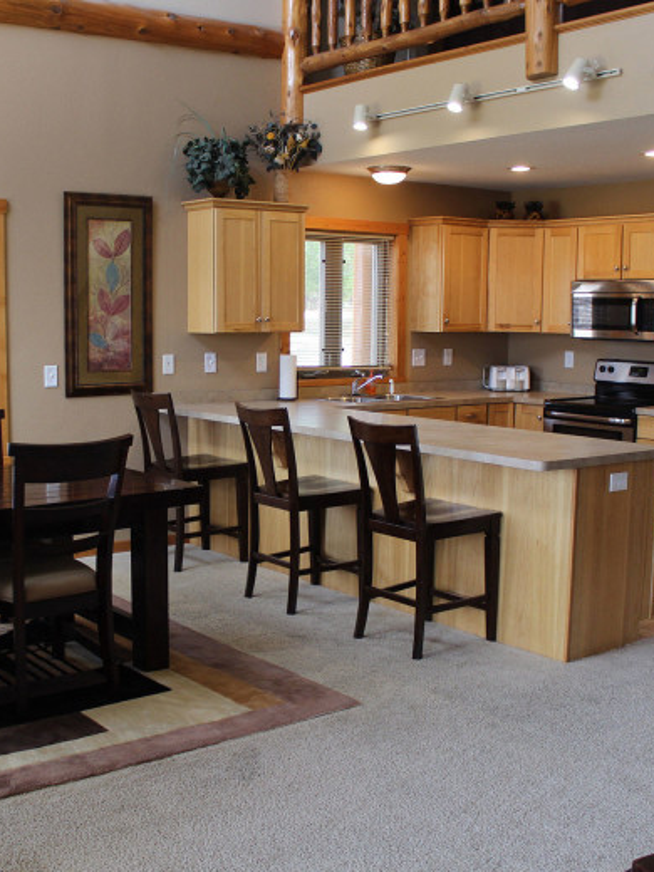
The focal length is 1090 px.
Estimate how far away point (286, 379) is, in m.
6.945
